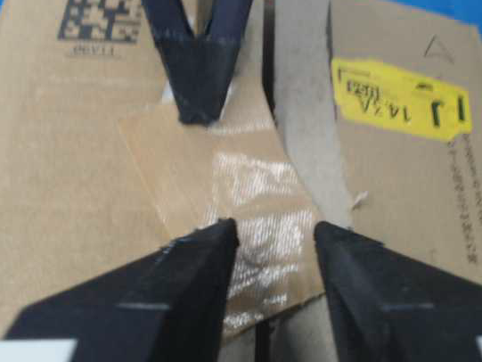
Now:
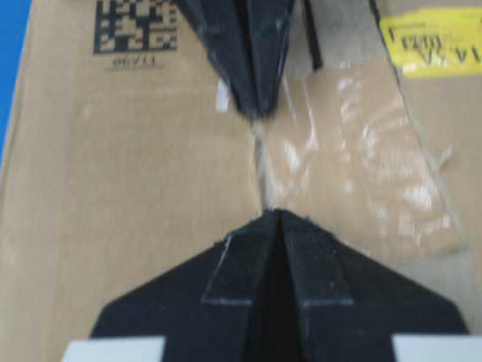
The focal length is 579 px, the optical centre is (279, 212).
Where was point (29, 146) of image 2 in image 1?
out of view
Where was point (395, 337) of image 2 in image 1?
on the gripper
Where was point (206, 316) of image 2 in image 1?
on the gripper
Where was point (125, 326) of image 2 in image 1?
on the gripper
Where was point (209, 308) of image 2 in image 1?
on the gripper
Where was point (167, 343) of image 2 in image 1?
on the gripper
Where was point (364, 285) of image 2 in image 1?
on the gripper
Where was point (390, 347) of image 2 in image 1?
on the gripper
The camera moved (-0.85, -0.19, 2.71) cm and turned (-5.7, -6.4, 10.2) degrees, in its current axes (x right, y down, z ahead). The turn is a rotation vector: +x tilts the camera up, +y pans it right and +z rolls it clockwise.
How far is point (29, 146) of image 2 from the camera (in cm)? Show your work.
Same point in image 1: out of view, so can't triangulate
Depth ~ 17.2 cm
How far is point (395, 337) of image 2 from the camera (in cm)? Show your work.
Same point in image 1: it moves with the camera, so can't triangulate
Depth ~ 7.9 cm
